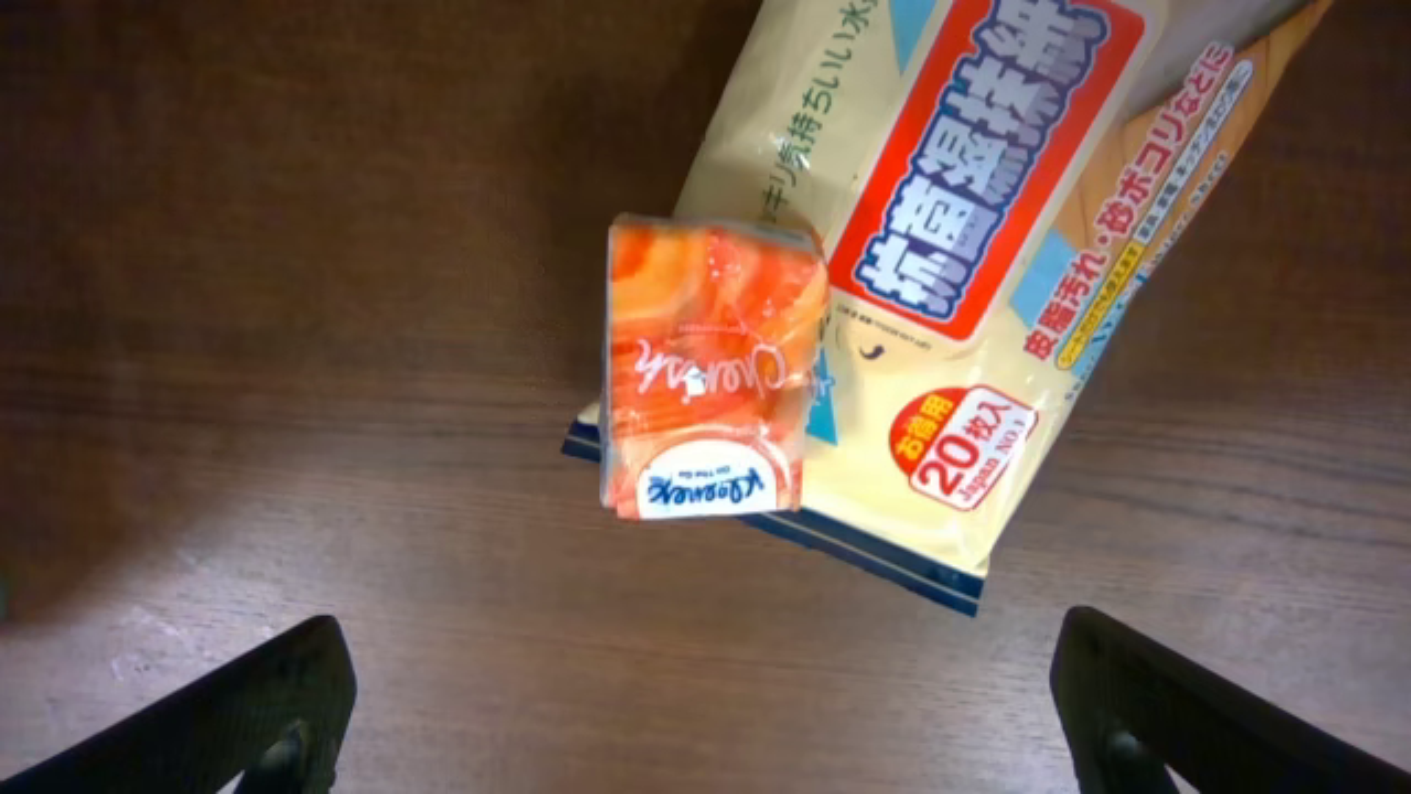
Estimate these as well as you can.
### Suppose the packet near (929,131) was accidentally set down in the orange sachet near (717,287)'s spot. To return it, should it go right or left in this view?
Right.

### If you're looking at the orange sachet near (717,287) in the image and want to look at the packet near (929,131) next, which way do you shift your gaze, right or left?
Right.

